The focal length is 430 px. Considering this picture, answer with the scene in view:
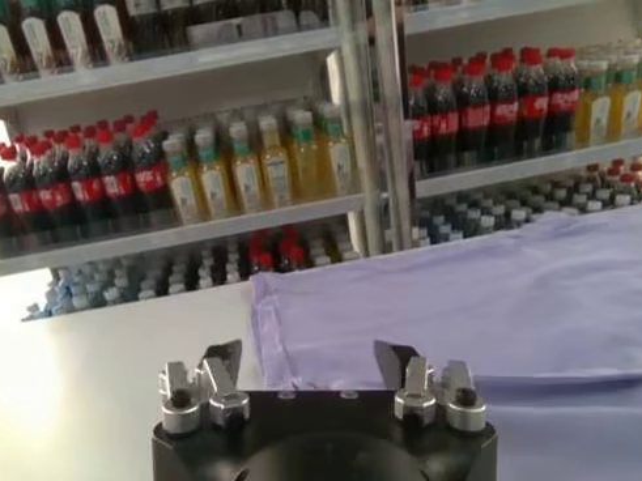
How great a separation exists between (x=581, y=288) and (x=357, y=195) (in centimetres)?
64.7

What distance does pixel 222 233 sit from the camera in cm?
97.2

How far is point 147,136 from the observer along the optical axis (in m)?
0.922

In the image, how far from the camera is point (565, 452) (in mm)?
235

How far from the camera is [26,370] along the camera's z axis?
1.175ft

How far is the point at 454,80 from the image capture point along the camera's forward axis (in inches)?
40.24

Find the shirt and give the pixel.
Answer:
[492,301]

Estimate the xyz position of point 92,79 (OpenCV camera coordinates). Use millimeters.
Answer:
(-476, -335, 857)

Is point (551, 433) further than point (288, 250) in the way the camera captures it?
No

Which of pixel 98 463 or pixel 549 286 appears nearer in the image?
pixel 98 463

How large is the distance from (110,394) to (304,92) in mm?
1100

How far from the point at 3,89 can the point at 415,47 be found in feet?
3.441

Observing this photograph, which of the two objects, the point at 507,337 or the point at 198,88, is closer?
the point at 507,337

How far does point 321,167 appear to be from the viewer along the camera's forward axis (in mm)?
1001

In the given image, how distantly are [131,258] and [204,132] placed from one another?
1.459 feet

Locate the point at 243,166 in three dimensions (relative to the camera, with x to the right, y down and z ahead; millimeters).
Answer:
(-174, -165, 958)

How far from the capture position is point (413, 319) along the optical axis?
14.50 inches

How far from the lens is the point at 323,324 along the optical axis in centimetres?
37.5
